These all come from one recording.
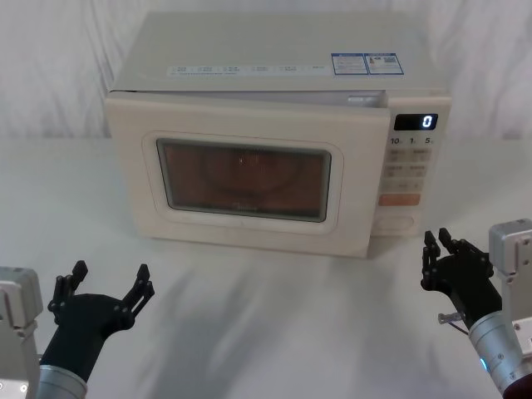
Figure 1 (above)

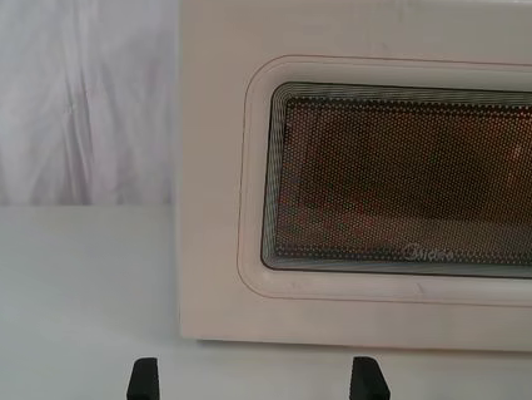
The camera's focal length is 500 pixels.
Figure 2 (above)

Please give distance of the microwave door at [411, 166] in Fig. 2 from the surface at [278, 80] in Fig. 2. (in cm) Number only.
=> 10.6
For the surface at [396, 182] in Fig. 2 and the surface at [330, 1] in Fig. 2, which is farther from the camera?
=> surface at [396, 182] in Fig. 2
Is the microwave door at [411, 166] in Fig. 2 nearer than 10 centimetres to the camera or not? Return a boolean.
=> False
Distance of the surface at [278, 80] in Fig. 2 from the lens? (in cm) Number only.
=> 29.1
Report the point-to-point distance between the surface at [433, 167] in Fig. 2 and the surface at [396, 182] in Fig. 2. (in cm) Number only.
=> 2.5
